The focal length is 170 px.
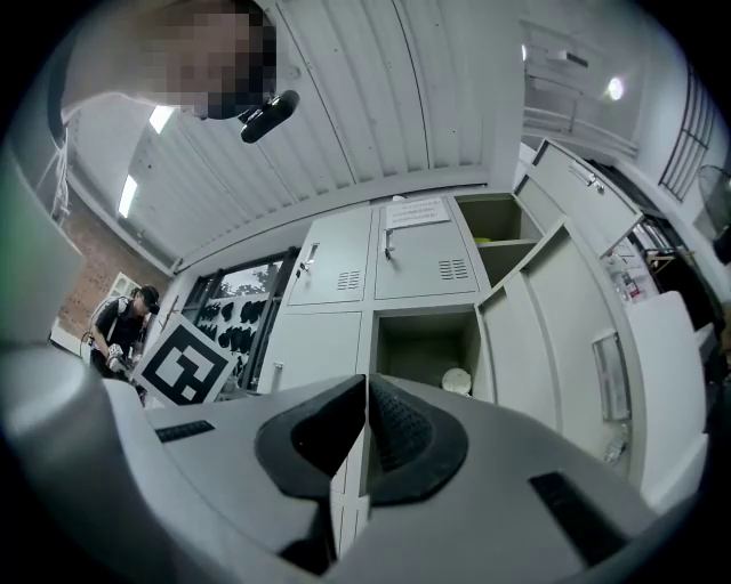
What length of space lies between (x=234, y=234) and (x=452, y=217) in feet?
9.527

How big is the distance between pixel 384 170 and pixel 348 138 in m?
0.448

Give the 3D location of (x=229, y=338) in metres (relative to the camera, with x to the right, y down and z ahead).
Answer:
(-1.610, 0.562, 1.653)

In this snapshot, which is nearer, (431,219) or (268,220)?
(431,219)

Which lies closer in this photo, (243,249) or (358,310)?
(358,310)

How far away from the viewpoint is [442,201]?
57.9 centimetres

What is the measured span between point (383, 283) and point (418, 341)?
413 mm

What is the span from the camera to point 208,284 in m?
2.563

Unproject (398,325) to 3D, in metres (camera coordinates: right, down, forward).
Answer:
(0.106, 0.123, 0.583)

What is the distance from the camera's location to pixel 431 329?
60.2 centimetres

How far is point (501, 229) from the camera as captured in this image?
25.00 inches

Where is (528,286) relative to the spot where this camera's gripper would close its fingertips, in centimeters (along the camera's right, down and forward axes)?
(26.1, -5.8, 10.8)

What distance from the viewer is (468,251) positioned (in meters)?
0.436

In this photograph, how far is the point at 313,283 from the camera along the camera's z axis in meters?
0.544

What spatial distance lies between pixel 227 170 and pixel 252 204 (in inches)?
20.67

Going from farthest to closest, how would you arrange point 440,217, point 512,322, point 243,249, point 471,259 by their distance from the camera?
point 243,249 → point 440,217 → point 471,259 → point 512,322

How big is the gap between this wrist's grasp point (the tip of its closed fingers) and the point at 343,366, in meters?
0.298

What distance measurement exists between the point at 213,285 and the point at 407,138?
3581 mm

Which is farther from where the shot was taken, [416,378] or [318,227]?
[318,227]

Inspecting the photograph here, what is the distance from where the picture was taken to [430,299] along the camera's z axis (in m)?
0.400

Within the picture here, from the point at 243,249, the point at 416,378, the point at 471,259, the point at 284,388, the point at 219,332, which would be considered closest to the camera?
the point at 284,388

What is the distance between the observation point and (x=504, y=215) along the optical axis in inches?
22.86

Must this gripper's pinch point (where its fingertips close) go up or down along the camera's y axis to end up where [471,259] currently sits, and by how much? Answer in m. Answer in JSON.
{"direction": "up", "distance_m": 0.135}

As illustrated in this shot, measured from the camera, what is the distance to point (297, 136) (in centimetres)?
119.2

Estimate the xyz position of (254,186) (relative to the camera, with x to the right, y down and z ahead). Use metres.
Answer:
(-1.313, -1.203, 1.611)

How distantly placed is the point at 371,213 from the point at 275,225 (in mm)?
1696

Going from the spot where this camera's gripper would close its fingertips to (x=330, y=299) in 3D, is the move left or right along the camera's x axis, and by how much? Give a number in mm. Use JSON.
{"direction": "left", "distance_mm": 98}
